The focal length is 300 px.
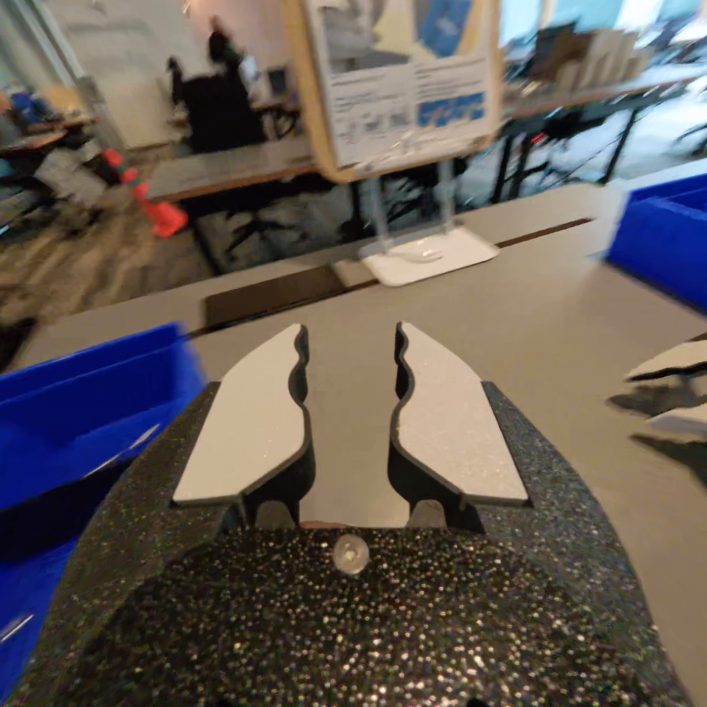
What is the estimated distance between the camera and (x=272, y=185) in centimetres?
178.2

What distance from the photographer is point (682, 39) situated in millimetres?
3846

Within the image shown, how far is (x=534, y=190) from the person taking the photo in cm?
266.0

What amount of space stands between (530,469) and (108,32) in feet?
27.41

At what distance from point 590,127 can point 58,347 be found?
132.23 inches

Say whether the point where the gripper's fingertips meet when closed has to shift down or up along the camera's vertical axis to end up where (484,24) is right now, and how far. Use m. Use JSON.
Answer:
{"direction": "up", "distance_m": 0.480}

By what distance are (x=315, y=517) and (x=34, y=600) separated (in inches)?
9.33

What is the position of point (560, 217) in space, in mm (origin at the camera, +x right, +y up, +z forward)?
(442, 292, 634)

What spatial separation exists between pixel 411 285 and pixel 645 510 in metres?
0.39

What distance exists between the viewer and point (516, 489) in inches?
2.55

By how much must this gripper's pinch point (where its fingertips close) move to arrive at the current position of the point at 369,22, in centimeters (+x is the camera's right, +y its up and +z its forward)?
(2.2, 43.4, 25.4)

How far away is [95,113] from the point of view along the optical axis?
15.111 ft

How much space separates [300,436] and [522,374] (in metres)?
0.35

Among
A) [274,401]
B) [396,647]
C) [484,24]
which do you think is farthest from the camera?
[484,24]

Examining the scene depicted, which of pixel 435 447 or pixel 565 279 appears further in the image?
pixel 565 279

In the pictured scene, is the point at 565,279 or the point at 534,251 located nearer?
the point at 565,279

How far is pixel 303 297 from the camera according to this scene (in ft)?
1.69

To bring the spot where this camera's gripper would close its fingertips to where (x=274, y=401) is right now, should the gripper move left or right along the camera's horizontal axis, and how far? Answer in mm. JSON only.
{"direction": "left", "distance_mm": 23}

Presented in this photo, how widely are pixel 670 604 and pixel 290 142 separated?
2.30 metres

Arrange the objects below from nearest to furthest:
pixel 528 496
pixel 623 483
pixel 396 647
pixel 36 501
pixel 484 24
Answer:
pixel 396 647 → pixel 528 496 → pixel 36 501 → pixel 623 483 → pixel 484 24

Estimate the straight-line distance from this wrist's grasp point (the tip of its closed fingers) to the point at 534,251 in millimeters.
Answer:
552

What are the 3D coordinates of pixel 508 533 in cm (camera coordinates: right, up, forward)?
(3.0, -3.5, 5.7)

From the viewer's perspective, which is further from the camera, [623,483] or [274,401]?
[623,483]

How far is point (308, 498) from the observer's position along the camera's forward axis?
282 mm

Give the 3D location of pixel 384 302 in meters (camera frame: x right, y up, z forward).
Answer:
(0.050, 0.082, 0.483)

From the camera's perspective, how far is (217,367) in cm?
41.6

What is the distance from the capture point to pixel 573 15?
14.983 feet
